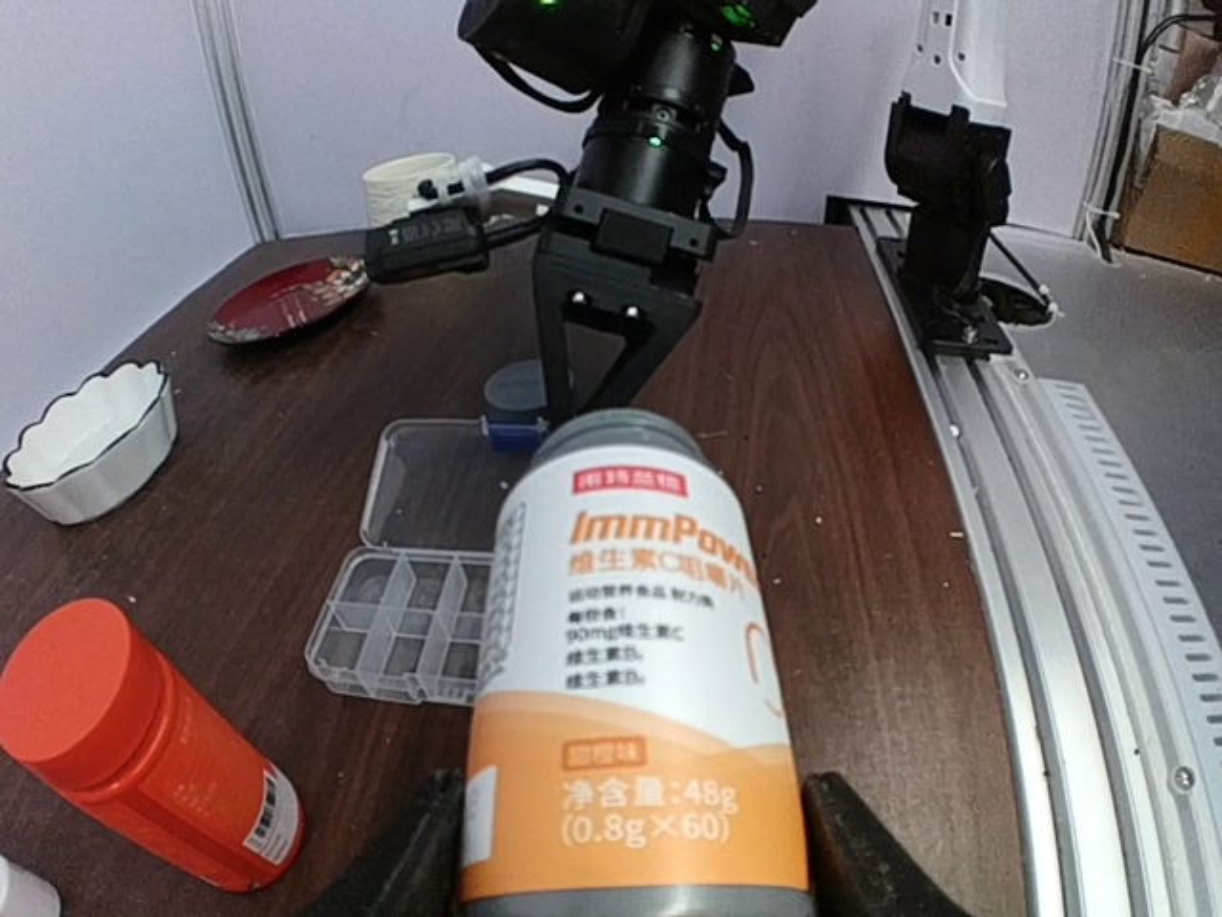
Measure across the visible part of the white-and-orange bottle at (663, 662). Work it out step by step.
Actual span: about 4.5 cm
Opposite edges: (480, 662), (774, 662)
Span in the image = 774 - 480 = 294 px
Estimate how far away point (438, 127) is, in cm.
63.3
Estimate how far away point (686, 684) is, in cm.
8.1
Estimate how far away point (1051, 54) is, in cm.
45.8
